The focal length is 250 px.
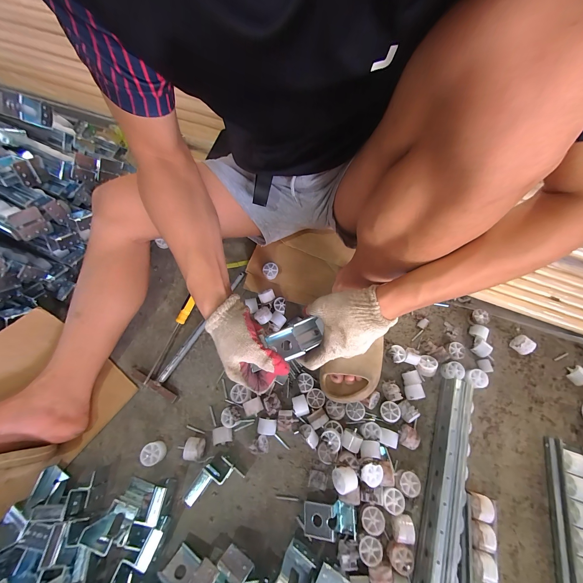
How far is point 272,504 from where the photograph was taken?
1.395ft

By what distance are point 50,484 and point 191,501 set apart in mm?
249

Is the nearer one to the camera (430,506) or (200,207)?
(200,207)

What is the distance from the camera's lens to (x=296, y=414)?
1.501 feet

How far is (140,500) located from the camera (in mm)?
423

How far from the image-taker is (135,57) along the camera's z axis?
0.233 meters

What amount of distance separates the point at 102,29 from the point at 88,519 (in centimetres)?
62.5

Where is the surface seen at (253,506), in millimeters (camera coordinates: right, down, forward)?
(-65, 367, 426)

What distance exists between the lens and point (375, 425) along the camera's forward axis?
1.490 feet

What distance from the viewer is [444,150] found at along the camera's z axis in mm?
184

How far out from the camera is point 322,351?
34.0cm

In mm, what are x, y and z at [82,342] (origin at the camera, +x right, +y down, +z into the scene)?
(-381, 93, 456)

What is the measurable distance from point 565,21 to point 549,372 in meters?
0.636

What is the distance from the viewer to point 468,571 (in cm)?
36.7

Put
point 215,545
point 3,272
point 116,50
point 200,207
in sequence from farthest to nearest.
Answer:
point 3,272
point 215,545
point 200,207
point 116,50

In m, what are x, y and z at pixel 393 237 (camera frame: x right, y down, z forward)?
(0.117, -0.062, 0.286)

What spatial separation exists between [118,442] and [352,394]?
0.441 m

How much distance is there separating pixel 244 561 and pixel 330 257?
0.549 meters

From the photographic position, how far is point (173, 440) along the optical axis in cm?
46.3

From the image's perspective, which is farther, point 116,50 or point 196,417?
point 196,417

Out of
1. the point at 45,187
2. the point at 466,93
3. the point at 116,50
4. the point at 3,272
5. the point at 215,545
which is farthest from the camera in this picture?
the point at 45,187

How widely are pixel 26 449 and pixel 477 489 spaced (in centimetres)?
75.7

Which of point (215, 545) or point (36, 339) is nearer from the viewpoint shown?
point (215, 545)
